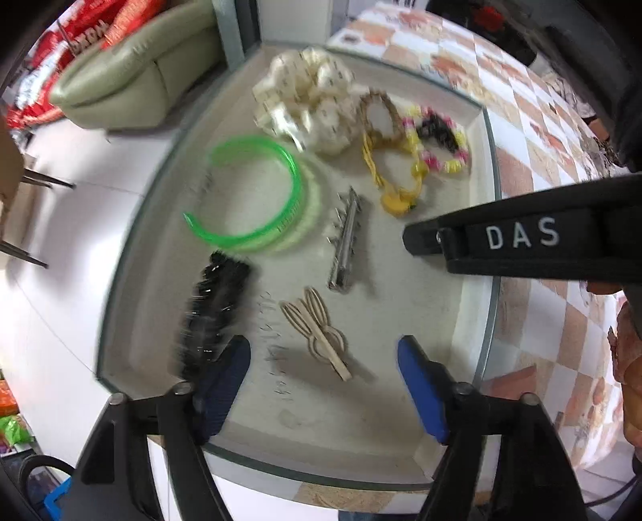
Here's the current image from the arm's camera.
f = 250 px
1. Is the surface at x=300, y=316 farther from the camera than the surface at x=150, y=149, or is it the other way around? Tell me briefly.
I think the surface at x=150, y=149.
2. Range to the surface at x=152, y=328? Tell me briefly.
The camera is 128 millimeters from the surface at x=152, y=328.
3. Quick one: depth of the surface at x=321, y=340? Tell me briefly.
Depth: 132 millimeters.
4. Is distance camera to the surface at x=221, y=326 smaller than 300 millimeters? True or false?
True.
5. Report the depth value at the surface at x=210, y=331. Tell me briefly.
Roughly 126 millimeters from the viewpoint.
6. quick q: the surface at x=262, y=99 under 79 millimeters from the cam? True or false?
False.
